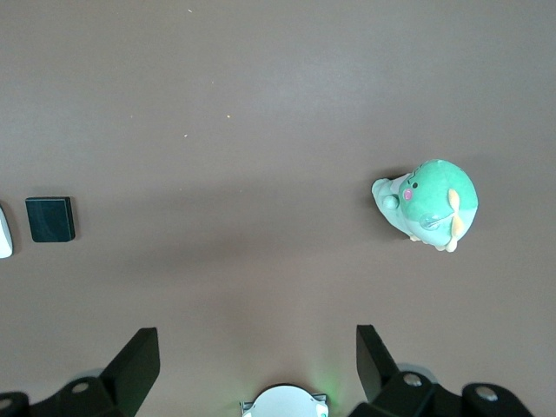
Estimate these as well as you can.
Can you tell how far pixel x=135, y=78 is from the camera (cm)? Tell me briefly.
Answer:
About 57.4cm.
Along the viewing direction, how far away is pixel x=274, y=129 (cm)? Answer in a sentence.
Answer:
That's 59.8cm.
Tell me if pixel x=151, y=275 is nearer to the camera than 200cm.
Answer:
Yep.
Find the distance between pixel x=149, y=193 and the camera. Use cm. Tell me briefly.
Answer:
62.0cm.
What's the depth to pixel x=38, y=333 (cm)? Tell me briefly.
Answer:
68.2cm or so.
